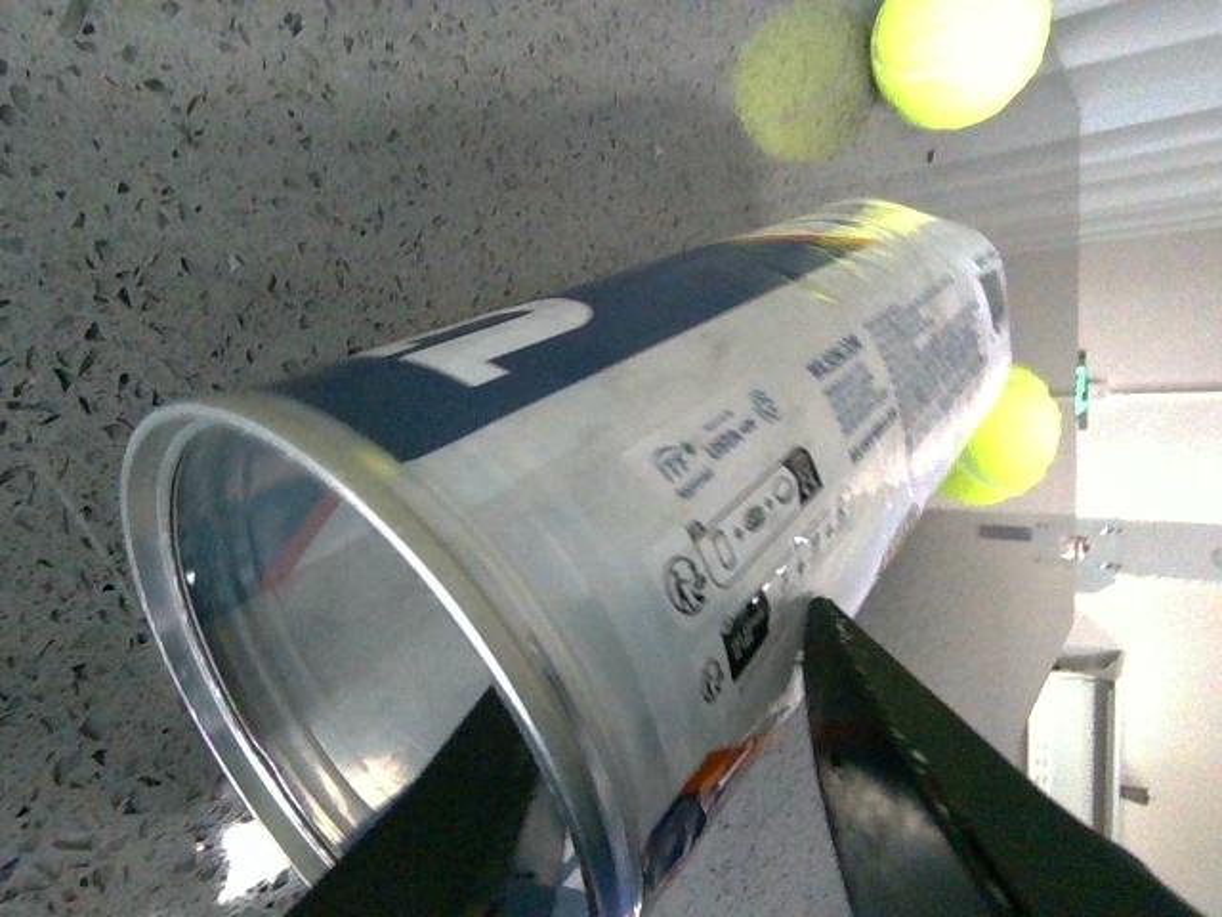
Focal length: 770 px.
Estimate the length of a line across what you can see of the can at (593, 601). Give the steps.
True span ≈ 12.2 cm
Endpoints: (197, 721), (925, 501)
Apparent span = √((925 - 197)² + (721 - 501)²) = 761 px
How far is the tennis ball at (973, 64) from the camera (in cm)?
28.6
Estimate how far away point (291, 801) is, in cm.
11.0
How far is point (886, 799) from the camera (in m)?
0.075
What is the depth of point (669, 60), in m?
0.195
